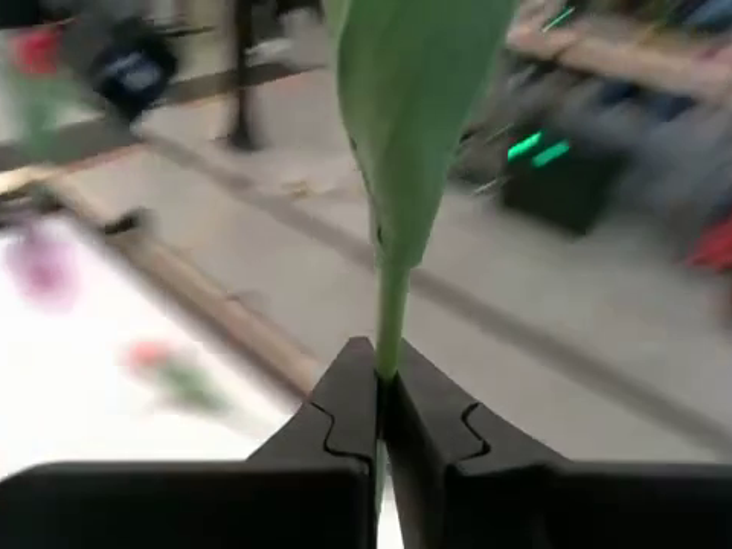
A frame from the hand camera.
**depth from camera for pixel (x=725, y=256)
Answer in meters. Reply in plain English.**
Pixel (x=725, y=256) appears at a camera distance of 2.54m.

**How far is pixel (x=438, y=266) from me, looking through this camera? Answer in meters. Reply in plain English.**
In this image, the depth of pixel (x=438, y=266) is roughly 2.33m.

**What's the depth to pixel (x=674, y=23)? Answer in meters. Reply in plain English.**
From where the picture was taken, pixel (x=674, y=23) is about 2.55m away.

**What's the depth to pixel (x=696, y=72)? Answer in meters. Reply in plain English.**
From where the picture was taken, pixel (x=696, y=72) is about 2.35m away.

**How far is pixel (x=583, y=148) from where the picture was taken? Answer in meters. Reply in plain English.**
The photo places pixel (x=583, y=148) at a depth of 2.50m.

**What distance separates pixel (x=693, y=162) from the camera? Answer in meters. Reply in plain English.**
The camera is separated from pixel (x=693, y=162) by 2.55m.

